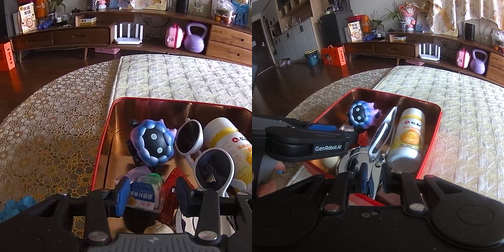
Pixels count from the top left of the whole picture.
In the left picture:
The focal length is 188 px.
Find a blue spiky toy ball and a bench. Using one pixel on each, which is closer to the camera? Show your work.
Blue spiky toy ball: at (151, 141), depth ~ 18.3 cm
Bench: at (37, 129), depth ~ 26.0 cm
Compare the depths: 18.3 < 26.0
Closer to the camera: blue spiky toy ball
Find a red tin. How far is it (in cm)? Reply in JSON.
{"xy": [102, 144], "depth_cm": 16.2}
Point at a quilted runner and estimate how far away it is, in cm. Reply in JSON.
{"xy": [205, 82], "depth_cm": 40.2}
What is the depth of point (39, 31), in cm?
134.2
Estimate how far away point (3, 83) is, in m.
1.288
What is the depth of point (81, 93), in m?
0.339
